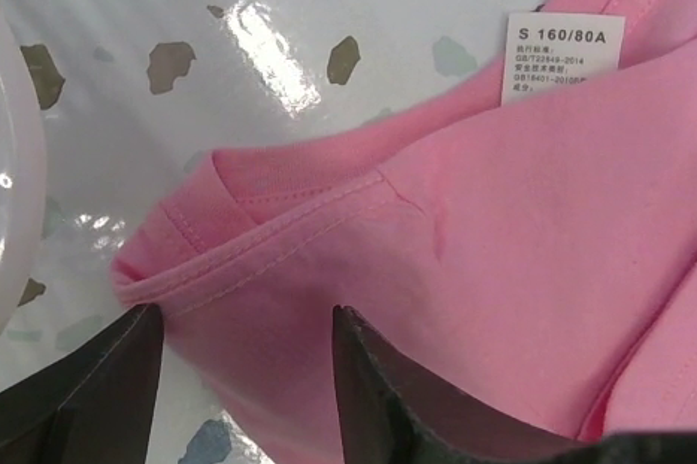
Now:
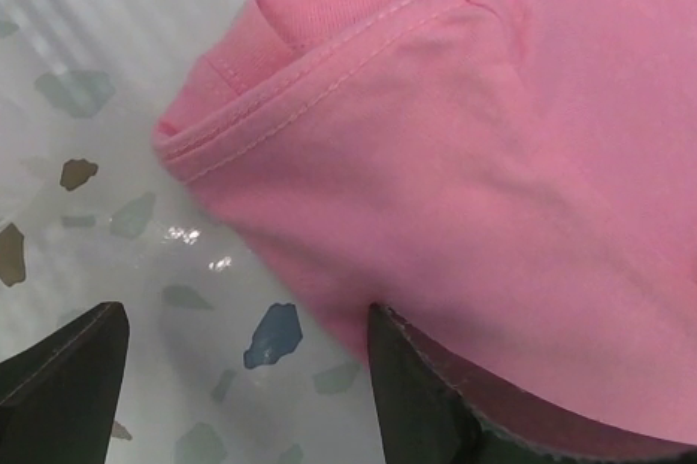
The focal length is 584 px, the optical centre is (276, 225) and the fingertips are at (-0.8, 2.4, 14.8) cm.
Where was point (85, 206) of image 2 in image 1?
[32, 322]
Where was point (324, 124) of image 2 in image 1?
[271, 289]
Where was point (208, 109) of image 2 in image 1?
[165, 260]
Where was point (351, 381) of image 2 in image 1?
out of view
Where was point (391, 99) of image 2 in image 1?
[331, 272]
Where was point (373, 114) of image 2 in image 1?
[315, 284]
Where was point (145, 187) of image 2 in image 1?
[93, 310]
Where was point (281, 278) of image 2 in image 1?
[216, 399]
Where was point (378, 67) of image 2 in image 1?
[321, 245]
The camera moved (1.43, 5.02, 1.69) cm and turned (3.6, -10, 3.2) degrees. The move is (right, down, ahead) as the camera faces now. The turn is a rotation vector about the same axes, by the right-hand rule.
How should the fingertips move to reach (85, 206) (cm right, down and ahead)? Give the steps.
Match in image 1: (32, 322)
Lens distortion: small
Without the rotation = (32, 322) rotated by (-3.6, 10, -3.2) degrees = (149, 364)
Parallax in y = 364 − 206 = 158 px
Pixels from centre = 364 − 225 = 139 px
Depth = (focal length × move down − pixels from centre × move ahead) ÷ parallax = (584 × 5.02 − 139 × 1.69) ÷ 158 = (2931.68 − 234.91) ÷ 158 = 2696.77 ÷ 158 = 17.1 cm
Right of the camera = (x − centre x) × depth ÷ focal length = (85 − 276) × 17.1 ÷ 584 = -5.6 cm
Down from the camera = (y − centre y) × depth ÷ focal length = (206 − 225) × 17.1 ÷ 584 = -0.6 cm
Offset = (right, down, depth) − fingertips = (-5.6, -0.6, 17.1) − (-0.8, 2.4, 14.8) = (-4.8, -3.0, 2.3) cm
If I closed now, would that point be between the fingertips? no
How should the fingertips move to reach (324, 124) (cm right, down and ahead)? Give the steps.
Match in image 1: (271, 289)
Lens distortion: small
Without the rotation = (271, 289) rotated by (-3.6, 10, -3.2) degrees = (379, 325)
Parallax in y = 325 − 124 = 201 px
Pixels from centre = 325 − 225 = 100 px
Depth = (focal length × move down − pixels from centre × move ahead) ÷ parallax = (584 × 5.02 − 100 × 1.69) ÷ 201 = (2931.68 − 169) ÷ 201 = 2762.68 ÷ 201 = 13.7 cm
Right of the camera = (x − centre x) × depth ÷ focal length = (324 − 276) × 13.7 ÷ 584 = 1.1 cm
Down from the camera = (y − centre y) × depth ÷ focal length = (124 − 225) × 13.7 ÷ 584 = -2.4 cm
Offset = (right, down, depth) − fingertips = (1.1, -2.4, 13.7) − (-0.8, 2.4, 14.8) = (1.9, -4.8, -1.1) cm
If I closed now, would that point be between the fingertips? no
